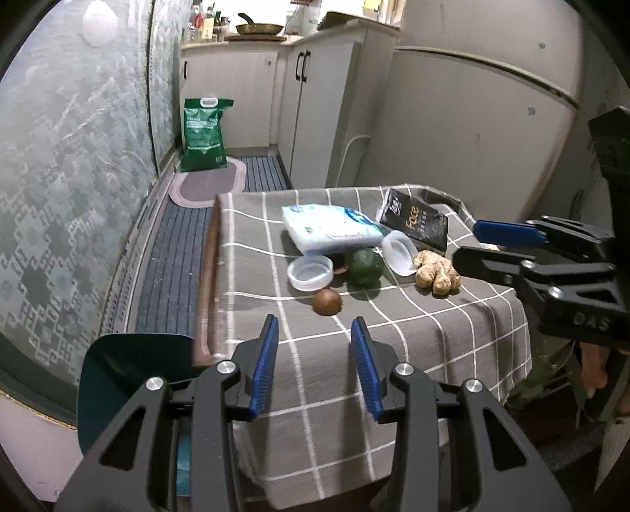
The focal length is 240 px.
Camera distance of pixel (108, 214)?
approximately 46.1 cm
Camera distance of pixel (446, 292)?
approximately 17.7 cm
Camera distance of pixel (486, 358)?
approximately 14.3 cm
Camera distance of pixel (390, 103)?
approximately 40.9 cm
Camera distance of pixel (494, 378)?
approximately 14.1 cm
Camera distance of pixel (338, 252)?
approximately 18.0 cm
